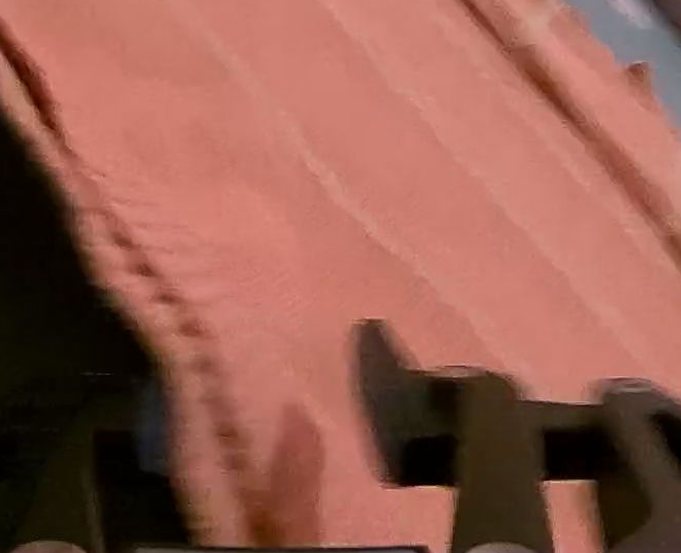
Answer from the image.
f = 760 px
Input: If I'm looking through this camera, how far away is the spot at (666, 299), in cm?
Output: 37.3
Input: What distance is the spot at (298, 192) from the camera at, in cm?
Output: 24.4
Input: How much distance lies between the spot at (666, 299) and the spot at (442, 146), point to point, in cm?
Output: 15.1
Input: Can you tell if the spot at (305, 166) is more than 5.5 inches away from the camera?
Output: Yes
